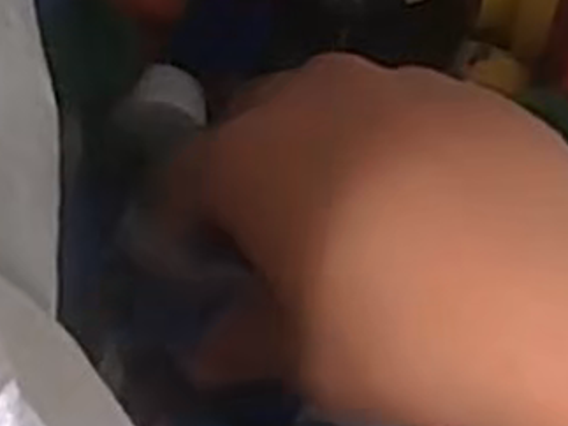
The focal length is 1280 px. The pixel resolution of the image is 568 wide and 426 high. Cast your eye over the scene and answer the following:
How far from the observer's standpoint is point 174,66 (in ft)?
1.239

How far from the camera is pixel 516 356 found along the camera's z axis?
0.741 feet

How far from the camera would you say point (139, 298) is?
0.338 meters

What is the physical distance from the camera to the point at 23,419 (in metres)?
0.188

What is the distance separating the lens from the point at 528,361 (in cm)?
22.5

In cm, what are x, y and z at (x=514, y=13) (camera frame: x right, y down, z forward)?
(7.0, -6.1, 38.9)

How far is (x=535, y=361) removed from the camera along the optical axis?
8.84 inches

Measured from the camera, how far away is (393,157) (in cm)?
24.9

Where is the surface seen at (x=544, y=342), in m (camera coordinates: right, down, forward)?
(0.046, 0.023, 0.224)

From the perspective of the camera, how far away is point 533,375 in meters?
0.225

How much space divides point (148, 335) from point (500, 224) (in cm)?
13.2

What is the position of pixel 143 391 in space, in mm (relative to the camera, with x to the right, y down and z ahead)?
(-37, 47, 337)

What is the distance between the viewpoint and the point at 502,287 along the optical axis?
229 millimetres
